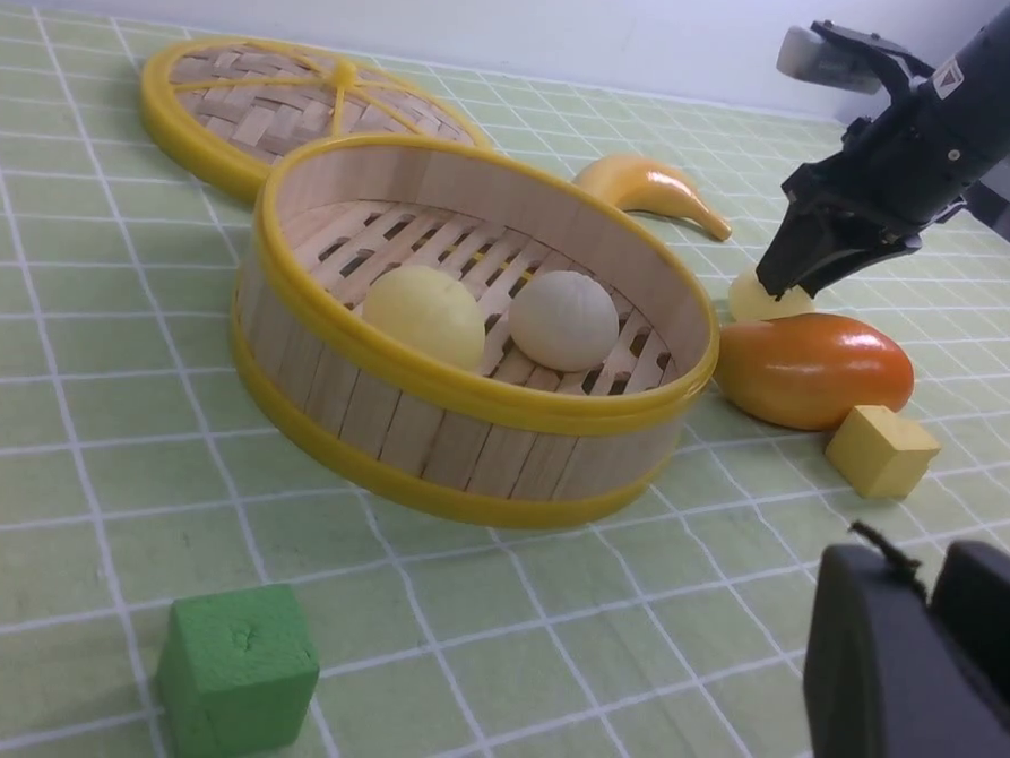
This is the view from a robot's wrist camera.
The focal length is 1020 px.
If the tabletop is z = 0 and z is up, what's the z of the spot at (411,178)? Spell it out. Four centimetres.
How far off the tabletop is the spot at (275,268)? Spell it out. Six centimetres.
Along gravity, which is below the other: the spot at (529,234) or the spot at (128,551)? The spot at (128,551).
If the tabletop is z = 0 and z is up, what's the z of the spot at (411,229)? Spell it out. Three centimetres.
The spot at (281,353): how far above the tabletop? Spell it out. Three centimetres.
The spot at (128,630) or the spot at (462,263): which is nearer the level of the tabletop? The spot at (128,630).
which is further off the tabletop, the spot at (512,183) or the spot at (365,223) The spot at (512,183).
